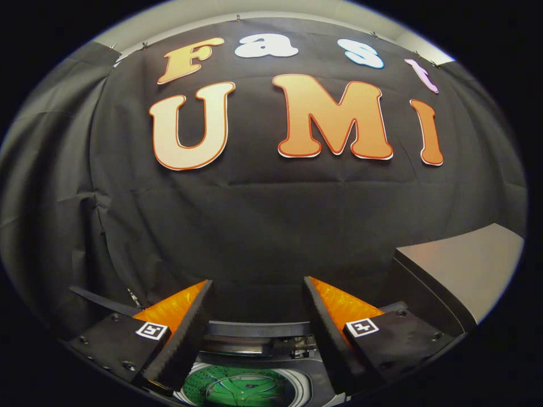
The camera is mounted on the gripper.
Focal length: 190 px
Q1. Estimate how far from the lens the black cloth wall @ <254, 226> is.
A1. 0.527 metres

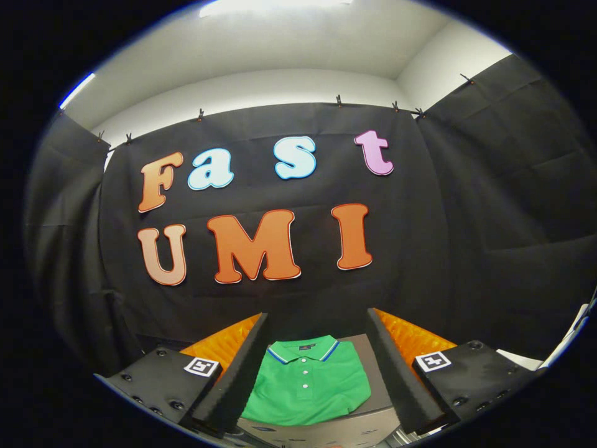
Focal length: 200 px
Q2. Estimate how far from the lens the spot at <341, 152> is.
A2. 0.956 metres

